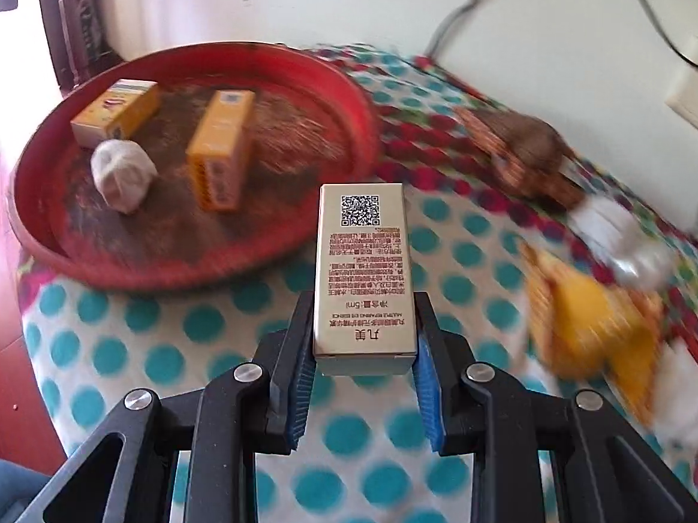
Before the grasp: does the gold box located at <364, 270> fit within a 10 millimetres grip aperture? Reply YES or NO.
NO
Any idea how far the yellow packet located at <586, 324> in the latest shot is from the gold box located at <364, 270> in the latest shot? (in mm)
132
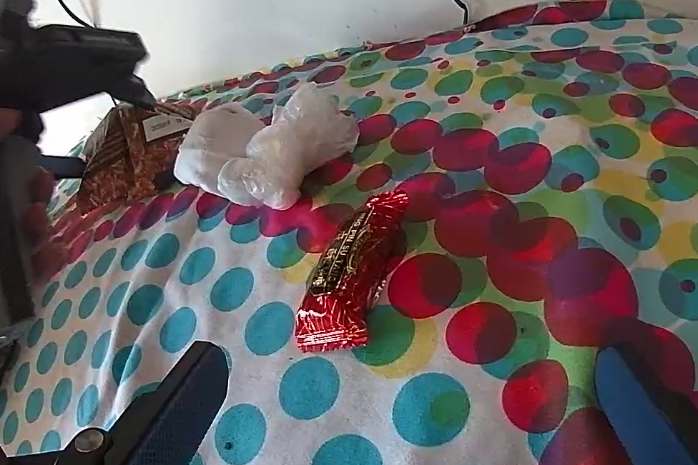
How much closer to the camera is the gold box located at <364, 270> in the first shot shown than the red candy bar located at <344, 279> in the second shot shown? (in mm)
42
